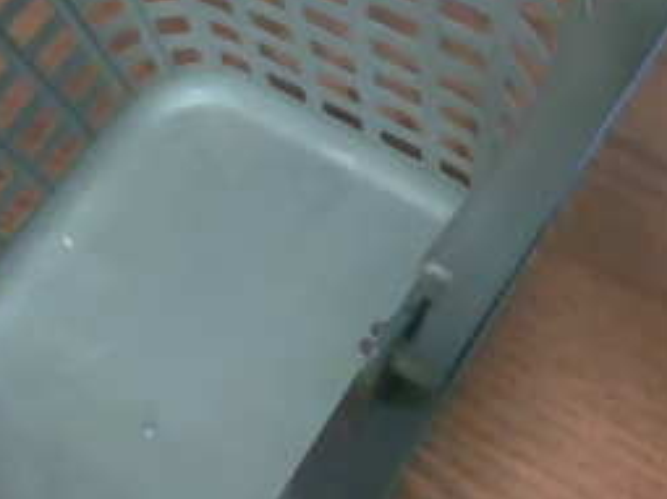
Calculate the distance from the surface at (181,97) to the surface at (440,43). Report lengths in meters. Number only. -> 0.184
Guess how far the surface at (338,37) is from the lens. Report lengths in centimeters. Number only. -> 38.4
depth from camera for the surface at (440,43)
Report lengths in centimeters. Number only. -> 35.2
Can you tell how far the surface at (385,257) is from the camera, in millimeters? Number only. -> 445
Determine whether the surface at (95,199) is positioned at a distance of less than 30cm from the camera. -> no
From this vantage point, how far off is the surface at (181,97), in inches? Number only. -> 19.1
